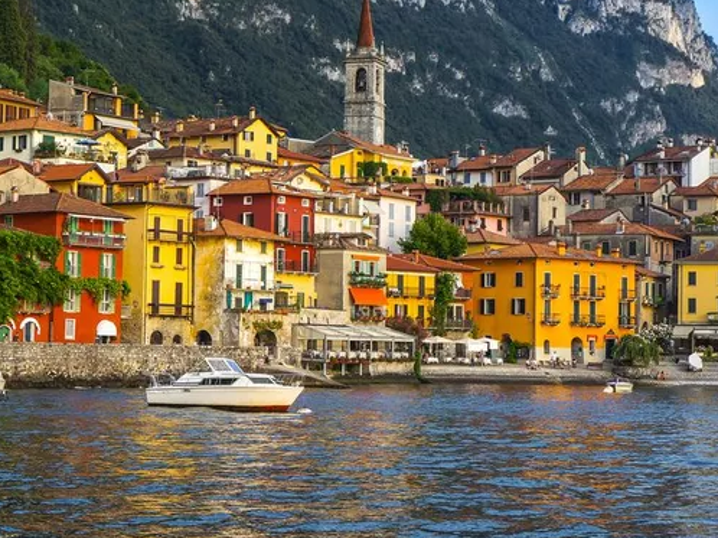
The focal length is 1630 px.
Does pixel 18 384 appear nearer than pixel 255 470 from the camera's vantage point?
No

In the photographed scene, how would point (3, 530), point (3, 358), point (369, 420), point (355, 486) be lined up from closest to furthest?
point (3, 530) < point (355, 486) < point (369, 420) < point (3, 358)

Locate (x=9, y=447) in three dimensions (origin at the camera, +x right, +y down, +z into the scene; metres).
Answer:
(-8.71, 4.45, 40.78)

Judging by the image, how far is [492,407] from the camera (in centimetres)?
6585

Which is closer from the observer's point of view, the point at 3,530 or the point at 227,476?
the point at 3,530

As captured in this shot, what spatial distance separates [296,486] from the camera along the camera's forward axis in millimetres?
33919

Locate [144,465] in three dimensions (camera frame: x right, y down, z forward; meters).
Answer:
(-4.86, 4.45, 37.18)

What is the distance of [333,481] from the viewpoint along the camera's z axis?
35.1 m

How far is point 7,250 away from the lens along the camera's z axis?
3058 inches

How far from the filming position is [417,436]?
4818 cm

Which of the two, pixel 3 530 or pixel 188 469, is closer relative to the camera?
pixel 3 530

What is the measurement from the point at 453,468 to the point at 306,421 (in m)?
15.8

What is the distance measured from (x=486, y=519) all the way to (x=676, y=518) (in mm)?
3720

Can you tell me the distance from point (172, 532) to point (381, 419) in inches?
1143

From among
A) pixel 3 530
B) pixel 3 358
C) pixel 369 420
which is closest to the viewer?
pixel 3 530

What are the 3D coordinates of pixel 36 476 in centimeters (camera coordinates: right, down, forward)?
(-678, 436, 3443)

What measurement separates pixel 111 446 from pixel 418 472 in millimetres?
8908

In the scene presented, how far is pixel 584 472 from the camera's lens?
3803 cm

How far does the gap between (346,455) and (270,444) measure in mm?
3377

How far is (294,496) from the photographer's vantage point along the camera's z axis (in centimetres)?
3220

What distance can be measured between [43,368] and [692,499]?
44437mm

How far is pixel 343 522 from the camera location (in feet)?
94.0

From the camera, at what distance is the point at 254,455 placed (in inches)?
1604
